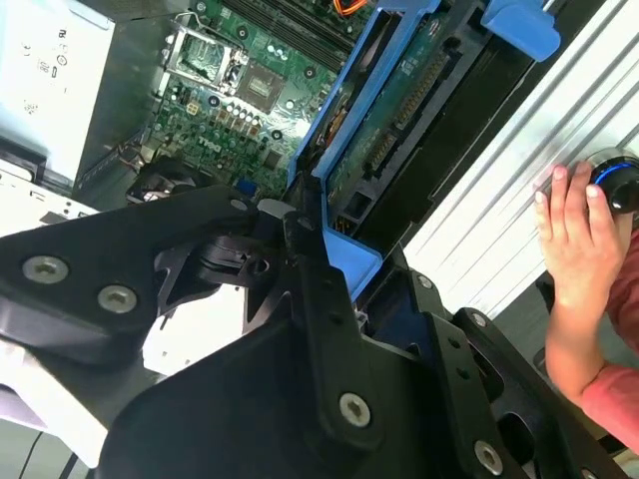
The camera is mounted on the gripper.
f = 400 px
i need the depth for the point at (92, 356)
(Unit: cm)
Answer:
6.2 cm
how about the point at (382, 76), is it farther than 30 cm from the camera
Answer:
no
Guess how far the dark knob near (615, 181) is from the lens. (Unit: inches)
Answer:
17.0 in
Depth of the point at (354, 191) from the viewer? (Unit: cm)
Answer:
12.3 cm
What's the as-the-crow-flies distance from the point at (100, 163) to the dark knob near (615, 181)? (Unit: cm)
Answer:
53.0 cm
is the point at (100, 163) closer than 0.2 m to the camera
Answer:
no
